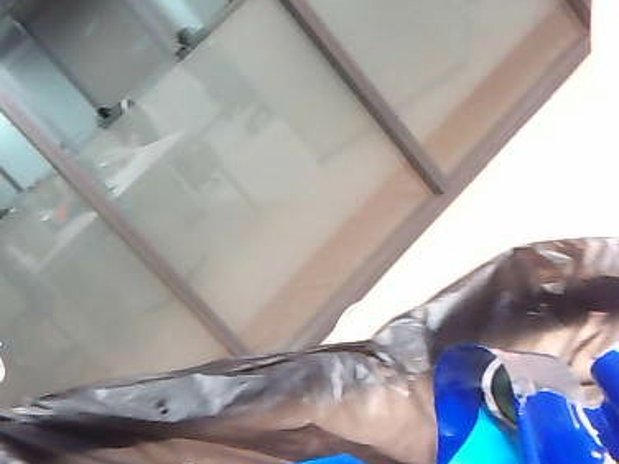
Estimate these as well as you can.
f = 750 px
The distance from the camera to point (0, 41) is 8.9 feet.
In this image, the depth of point (25, 222) is roughly 8.3 feet.
Looking through the camera, point (58, 282) is about 8.4 feet away.
